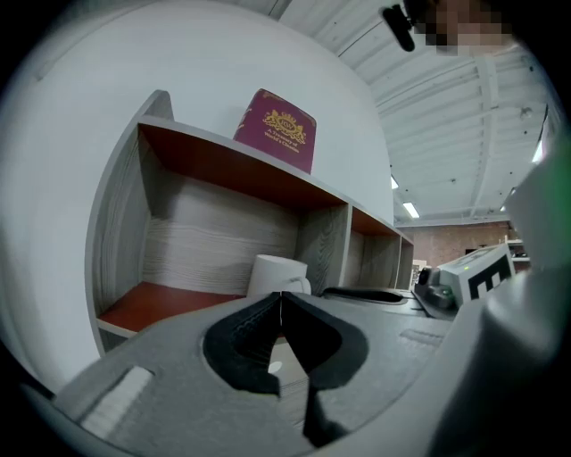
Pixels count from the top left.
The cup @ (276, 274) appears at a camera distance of 0.17 m.
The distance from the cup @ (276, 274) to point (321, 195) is 0.13 m.
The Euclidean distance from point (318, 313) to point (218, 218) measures 0.23 m.
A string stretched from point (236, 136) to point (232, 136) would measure 0.08 m.
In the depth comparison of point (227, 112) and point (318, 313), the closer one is point (318, 313).
